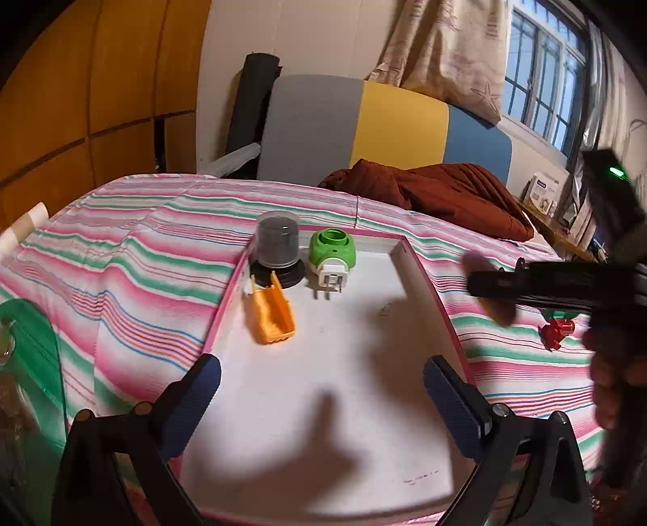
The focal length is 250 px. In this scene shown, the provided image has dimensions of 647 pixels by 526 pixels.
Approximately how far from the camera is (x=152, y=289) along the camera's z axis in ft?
0.75

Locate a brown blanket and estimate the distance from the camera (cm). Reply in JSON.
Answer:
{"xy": [445, 190], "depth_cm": 51.4}

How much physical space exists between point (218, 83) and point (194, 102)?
0.557ft

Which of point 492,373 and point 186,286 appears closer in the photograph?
point 492,373

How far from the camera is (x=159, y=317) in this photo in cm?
20.2

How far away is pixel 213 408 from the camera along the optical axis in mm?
146

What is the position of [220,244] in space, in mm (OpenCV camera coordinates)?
(-132, -50, 304)

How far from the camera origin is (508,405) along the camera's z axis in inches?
6.43

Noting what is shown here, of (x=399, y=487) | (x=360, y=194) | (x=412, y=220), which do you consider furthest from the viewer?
(x=360, y=194)

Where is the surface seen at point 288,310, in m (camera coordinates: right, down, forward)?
(-0.026, 0.022, 0.202)

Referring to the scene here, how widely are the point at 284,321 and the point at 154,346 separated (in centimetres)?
11.9

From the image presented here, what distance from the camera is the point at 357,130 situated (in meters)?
0.85

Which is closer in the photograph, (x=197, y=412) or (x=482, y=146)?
(x=197, y=412)

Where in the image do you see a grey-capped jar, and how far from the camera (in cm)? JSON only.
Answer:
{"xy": [278, 247], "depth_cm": 23.4}

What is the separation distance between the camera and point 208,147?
118.2 cm

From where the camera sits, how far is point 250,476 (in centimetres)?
11.4

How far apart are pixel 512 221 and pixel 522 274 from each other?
19.99 inches

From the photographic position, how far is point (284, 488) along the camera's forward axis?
11.1 cm

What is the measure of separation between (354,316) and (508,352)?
0.616 ft
